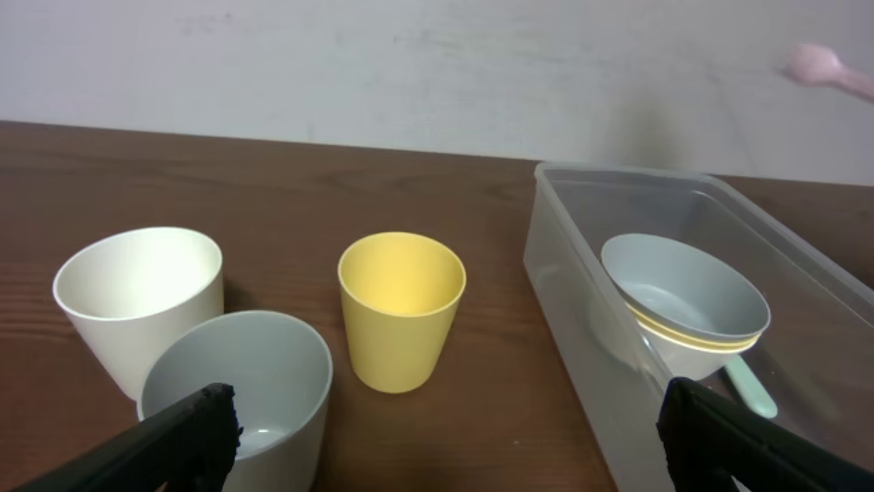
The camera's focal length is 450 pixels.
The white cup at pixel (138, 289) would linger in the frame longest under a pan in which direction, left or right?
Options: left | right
left
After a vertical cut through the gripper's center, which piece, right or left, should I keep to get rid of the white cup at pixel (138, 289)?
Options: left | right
right
